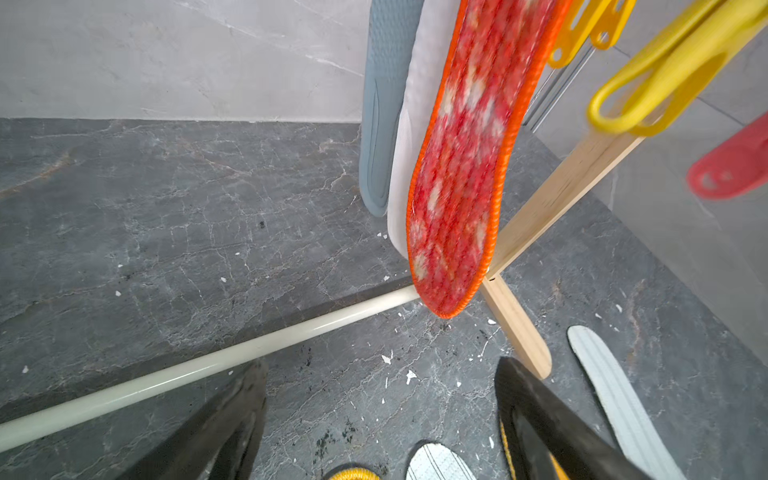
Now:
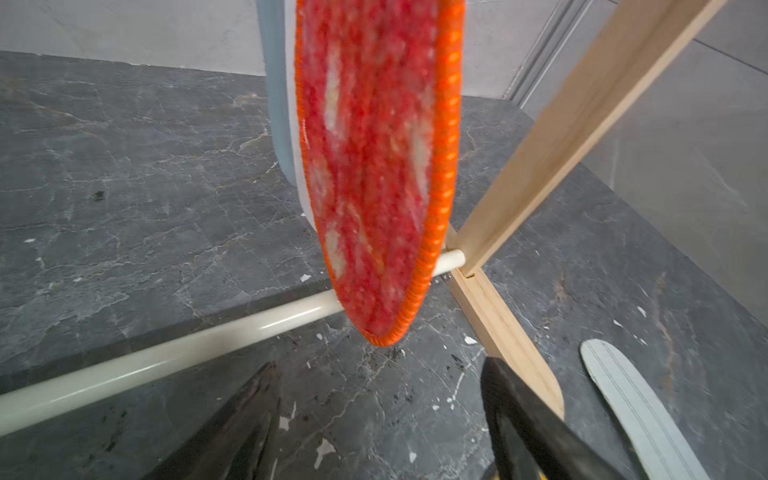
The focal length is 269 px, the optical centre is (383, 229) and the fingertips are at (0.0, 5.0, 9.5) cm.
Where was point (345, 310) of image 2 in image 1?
[421, 299]
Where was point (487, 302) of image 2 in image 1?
[503, 297]
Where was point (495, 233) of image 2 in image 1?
[511, 252]
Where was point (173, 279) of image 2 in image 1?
[314, 278]
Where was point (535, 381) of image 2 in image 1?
[533, 349]
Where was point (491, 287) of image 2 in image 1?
[506, 287]
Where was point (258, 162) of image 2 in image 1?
[344, 196]
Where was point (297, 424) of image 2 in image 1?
[395, 361]
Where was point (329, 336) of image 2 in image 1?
[405, 314]
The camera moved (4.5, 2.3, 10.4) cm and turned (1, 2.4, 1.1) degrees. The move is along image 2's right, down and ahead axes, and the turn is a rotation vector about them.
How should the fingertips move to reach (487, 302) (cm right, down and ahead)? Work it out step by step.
In image 1: (503, 297)
Lens distortion: small
Corrected for the turn = (503, 297) rotated by (-1, -2.4, -1.1) degrees = (492, 299)
Shift in x = 492 - 487 = 5 px, too small to triangulate
Depth ≈ 19.9 cm
Right of the camera ≈ 7.7 cm
Down from the camera ≈ 5.1 cm
From the fingertips = (right, down, depth) - fingertips = (7.7, 5.1, 19.9) - (0.0, 5.0, 9.5) = (7.7, 0.1, 10.4) cm
Between the fingers? no
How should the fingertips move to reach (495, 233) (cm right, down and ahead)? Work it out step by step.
In image 1: (511, 252)
Lens distortion: small, but non-square pixels can throw off triangulation
Depth ≈ 17.9 cm
Right of the camera = (x - centre x) · depth / focal length = (495 - 383) · 17.9 / 269 = 7.5 cm
Down from the camera = (y - centre y) · depth / focal length = (233 - 229) · 17.9 / 269 = 0.3 cm
From the fingertips = (right, down, depth) - fingertips = (7.5, 0.3, 17.9) - (0.0, 5.0, 9.5) = (7.5, -4.7, 8.4) cm
Between the fingers? no
